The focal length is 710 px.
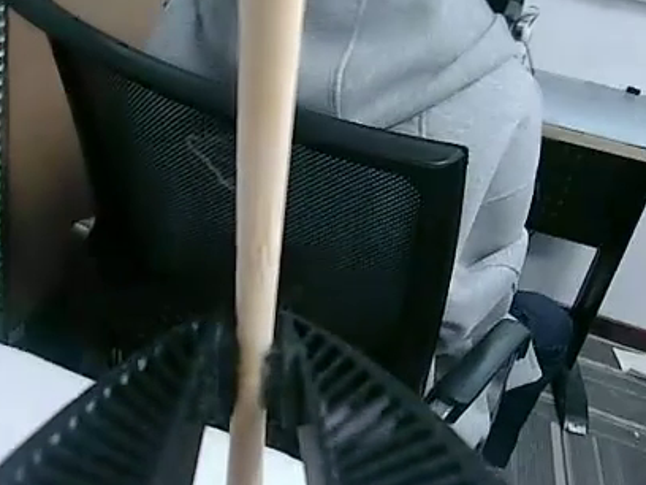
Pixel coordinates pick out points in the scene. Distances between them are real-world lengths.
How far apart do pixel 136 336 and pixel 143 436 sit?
0.773m

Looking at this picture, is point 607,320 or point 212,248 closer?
point 212,248

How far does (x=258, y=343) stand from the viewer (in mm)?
130

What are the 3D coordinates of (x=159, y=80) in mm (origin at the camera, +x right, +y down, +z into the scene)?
(-133, -132, 572)

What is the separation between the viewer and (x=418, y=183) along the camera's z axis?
519 millimetres

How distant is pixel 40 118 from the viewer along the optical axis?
109.6 centimetres

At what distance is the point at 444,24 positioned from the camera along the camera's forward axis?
0.666 meters

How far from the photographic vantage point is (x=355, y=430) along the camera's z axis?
0.101 metres

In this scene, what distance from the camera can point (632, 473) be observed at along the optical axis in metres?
1.512

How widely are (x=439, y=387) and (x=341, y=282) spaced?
0.181 m

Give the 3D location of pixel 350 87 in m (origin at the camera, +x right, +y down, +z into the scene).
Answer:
(0.026, -0.146, 0.672)

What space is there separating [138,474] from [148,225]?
0.652 m

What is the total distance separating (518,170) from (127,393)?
27.17 inches

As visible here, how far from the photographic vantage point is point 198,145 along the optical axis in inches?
23.84

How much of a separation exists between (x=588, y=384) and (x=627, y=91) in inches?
27.83

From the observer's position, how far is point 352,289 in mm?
625

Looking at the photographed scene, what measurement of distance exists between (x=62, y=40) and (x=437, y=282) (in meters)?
0.391

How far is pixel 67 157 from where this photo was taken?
1.189 meters

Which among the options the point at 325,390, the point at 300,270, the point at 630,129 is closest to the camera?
the point at 325,390

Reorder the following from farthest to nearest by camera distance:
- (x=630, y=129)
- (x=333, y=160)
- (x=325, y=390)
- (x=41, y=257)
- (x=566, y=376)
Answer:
(x=566, y=376)
(x=630, y=129)
(x=41, y=257)
(x=333, y=160)
(x=325, y=390)

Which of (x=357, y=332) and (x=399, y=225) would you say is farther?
(x=357, y=332)

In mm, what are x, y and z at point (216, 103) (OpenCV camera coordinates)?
(-83, -108, 551)

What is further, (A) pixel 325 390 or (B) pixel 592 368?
(B) pixel 592 368
